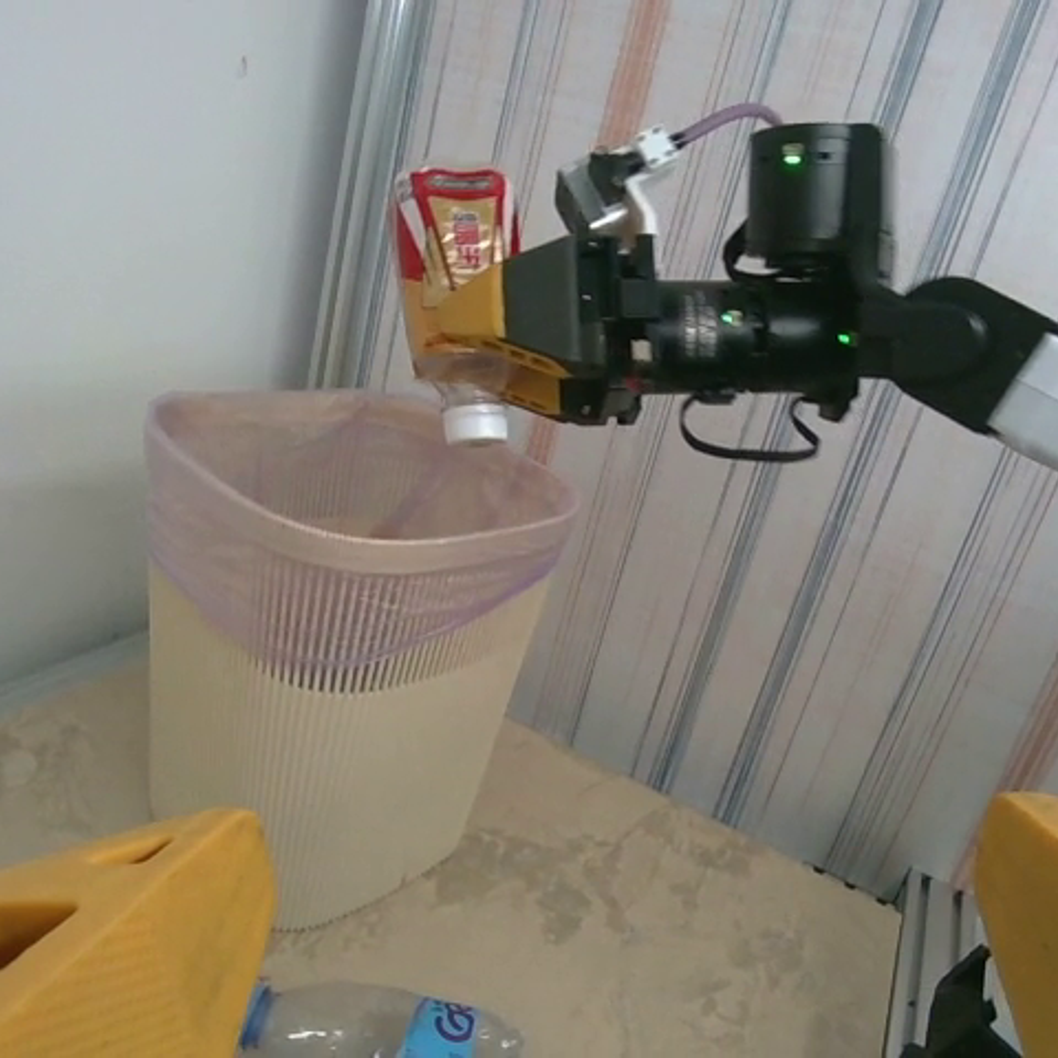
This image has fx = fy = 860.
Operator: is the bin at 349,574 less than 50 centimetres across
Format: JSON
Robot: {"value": true}
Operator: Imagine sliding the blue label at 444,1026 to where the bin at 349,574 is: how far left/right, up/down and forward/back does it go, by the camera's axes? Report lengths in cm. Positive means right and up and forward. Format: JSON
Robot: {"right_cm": -4.6, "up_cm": 25.3, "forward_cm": -2.0}
